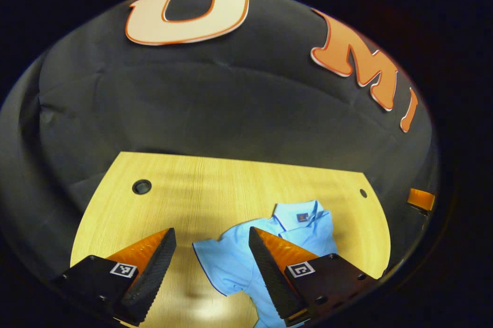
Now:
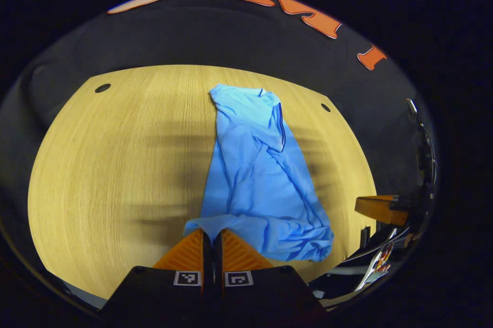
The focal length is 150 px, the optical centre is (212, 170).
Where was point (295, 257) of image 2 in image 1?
out of view
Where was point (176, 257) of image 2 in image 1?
on the gripper
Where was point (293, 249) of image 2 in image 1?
out of view
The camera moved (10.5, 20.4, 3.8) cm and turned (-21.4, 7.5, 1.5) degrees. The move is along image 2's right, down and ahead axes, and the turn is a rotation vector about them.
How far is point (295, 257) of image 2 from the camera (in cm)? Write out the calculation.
Same point in image 1: out of view, so can't triangulate
Depth: about 16.4 cm
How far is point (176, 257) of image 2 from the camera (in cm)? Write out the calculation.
Same point in image 1: it moves with the camera, so can't triangulate
Depth: about 8.8 cm
